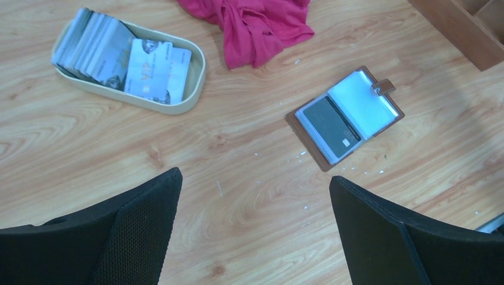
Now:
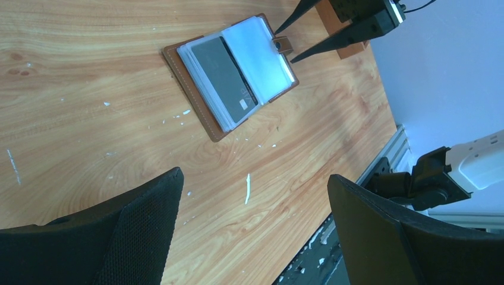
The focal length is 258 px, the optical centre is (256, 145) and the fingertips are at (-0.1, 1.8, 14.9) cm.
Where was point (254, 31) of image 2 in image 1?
[355, 83]
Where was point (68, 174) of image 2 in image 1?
[240, 193]
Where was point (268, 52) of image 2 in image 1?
[369, 96]
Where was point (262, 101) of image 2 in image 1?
[365, 136]
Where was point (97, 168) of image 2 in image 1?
[252, 189]
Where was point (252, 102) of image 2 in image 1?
[354, 139]
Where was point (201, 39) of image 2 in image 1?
[311, 102]
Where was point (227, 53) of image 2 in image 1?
[331, 106]
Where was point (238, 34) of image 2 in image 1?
[341, 89]
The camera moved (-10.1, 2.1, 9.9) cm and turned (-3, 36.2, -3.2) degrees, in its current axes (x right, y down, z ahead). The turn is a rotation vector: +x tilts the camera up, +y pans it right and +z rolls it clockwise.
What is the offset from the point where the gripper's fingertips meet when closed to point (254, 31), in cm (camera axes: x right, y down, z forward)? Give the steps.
Match in image 1: (355, 83)
Lens distortion: small
Corrected for the turn = (355, 83) rotated by (3, -36.2, 3.2) degrees = (190, 72)
Parallax in x = 190 - 254 = -64 px
Pixels from centre = 190 - 256 = -66 px
Depth = (focal length * move right - pixels from centre * move ahead) / parallax = (258 * (-10.1) - (-66) * 9.9) / (-64) = (-2605.8 - (-653.4)) / (-64) = -1952.4 / (-64) = 30.5 cm
Right of the camera = (x - centre x) * depth / focal length = (254 - 256) * 30.5 / 258 = -0.2 cm
Down from the camera = (y - centre y) * depth / focal length = (31 - 145) * 30.5 / 258 = -13.5 cm
Offset = (right, down, depth) - fingertips = (-0.2, -13.5, 30.5) - (-0.1, 1.8, 14.9) = (-0.1, -15.3, 15.6) cm
Would the fingertips close on that exact spot? no
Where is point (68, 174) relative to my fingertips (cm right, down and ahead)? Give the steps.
Match in image 1: (240, 193)
Lens distortion: small, but the parallax is too slight for a reliable depth
Depth by eye ~ 17.7 cm
Right of the camera ~ -13.1 cm
Down from the camera ~ 2.1 cm
Offset = (right, down, depth) - fingertips = (-13.1, 2.1, 17.7) - (-0.1, 1.8, 14.9) = (-13.0, 0.3, 2.8) cm
Would the fingertips close on that exact spot? no
